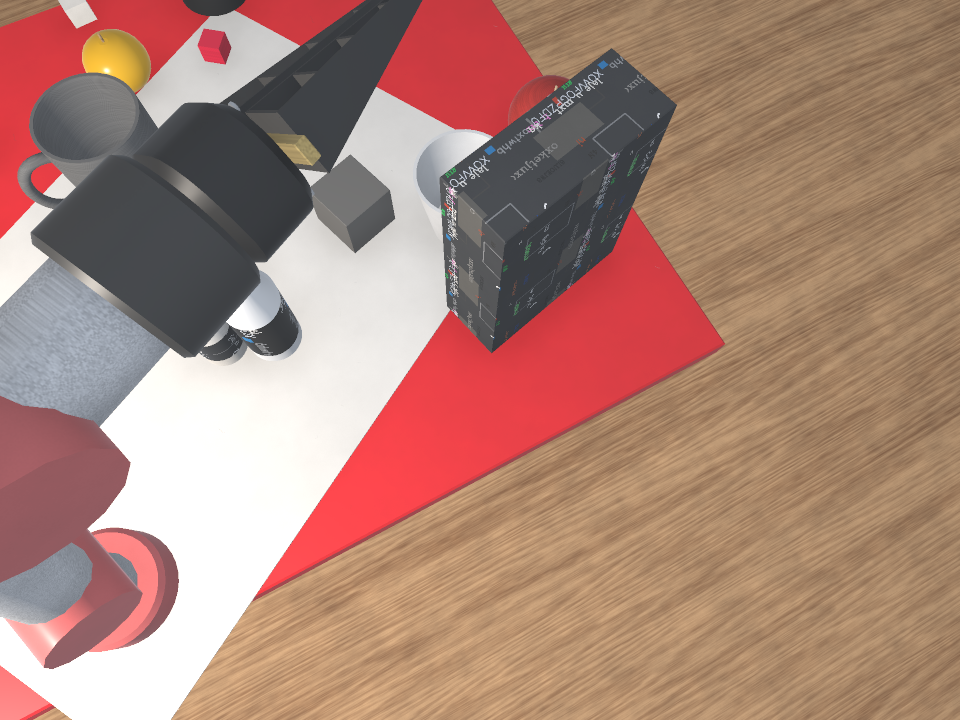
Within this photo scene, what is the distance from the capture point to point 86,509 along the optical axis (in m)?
0.27

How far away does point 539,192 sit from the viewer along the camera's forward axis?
449 millimetres

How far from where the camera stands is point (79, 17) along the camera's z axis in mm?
743

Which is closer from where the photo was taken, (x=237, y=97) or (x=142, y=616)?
(x=237, y=97)

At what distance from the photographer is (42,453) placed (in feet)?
0.76

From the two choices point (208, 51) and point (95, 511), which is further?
point (208, 51)

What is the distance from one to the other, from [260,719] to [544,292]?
1071 millimetres

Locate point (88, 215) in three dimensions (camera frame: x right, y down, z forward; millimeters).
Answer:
(-138, -51, 246)

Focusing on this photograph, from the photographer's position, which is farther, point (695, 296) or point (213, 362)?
point (695, 296)

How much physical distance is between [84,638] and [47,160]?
393 mm

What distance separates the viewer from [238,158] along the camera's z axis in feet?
0.85

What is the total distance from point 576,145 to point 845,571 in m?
1.25

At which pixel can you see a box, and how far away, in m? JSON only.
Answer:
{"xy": [547, 196], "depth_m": 0.448}

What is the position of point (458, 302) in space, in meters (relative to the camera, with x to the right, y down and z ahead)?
(-0.019, -0.051, 0.618)

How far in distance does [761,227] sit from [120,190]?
158.1 centimetres

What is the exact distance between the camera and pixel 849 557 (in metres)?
1.38

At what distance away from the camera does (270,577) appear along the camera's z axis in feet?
1.91

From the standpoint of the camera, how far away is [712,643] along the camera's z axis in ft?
4.34
